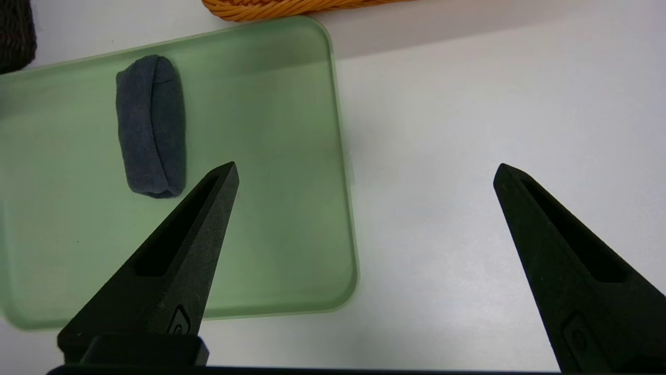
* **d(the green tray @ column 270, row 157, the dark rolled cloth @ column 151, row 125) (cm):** 10.5
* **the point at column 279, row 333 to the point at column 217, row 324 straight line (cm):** 6.3
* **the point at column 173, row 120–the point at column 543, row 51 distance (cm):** 33.4
